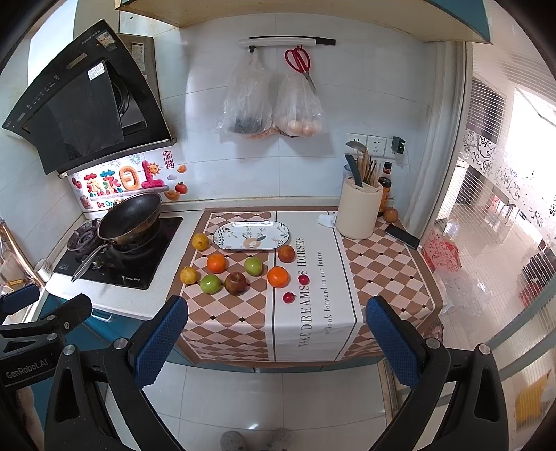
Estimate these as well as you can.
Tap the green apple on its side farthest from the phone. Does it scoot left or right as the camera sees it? Right
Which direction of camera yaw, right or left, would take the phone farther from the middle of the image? Left
